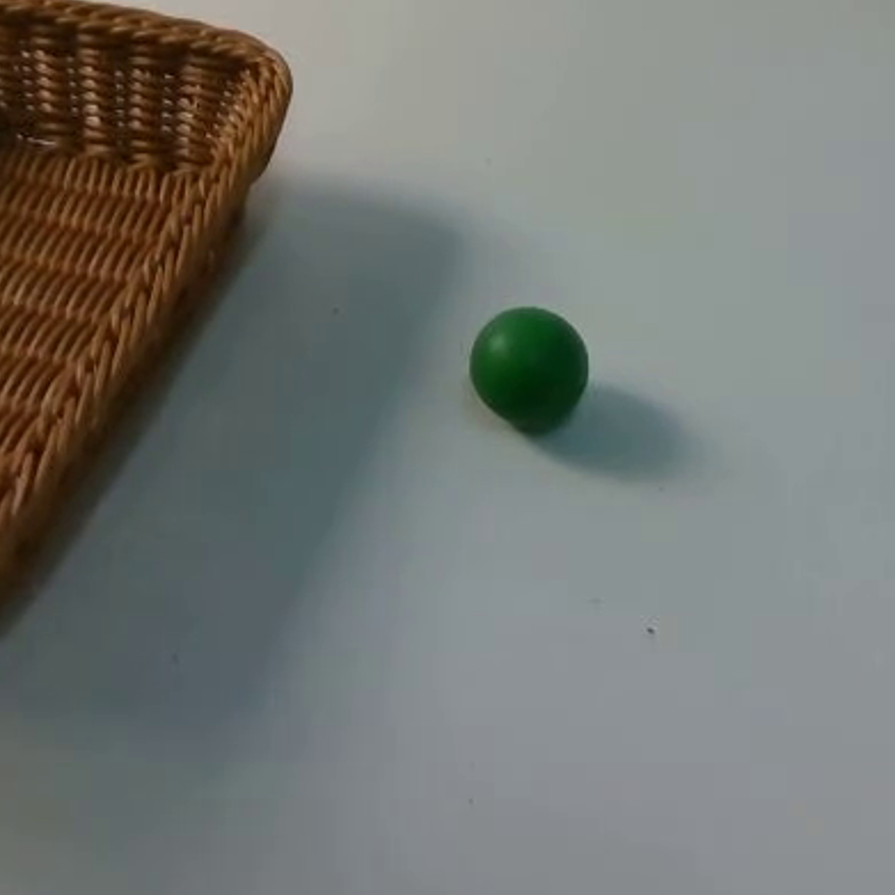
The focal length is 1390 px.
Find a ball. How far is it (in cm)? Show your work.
Position in the image: (525, 369)
Edges: (474, 340), (583, 395)
Size in the image = sqrt((583 - 474)^2 + (395 - 340)^2) = 122 px
Actual size: about 4.3 cm
Depth = focal length * actual size / size in the image = 1390 * 4.3 / 122 = 49.0 cm
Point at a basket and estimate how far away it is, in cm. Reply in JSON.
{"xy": [193, 202], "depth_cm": 51.5}
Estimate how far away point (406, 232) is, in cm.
58.9
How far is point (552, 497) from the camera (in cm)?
49.3
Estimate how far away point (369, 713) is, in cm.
43.5
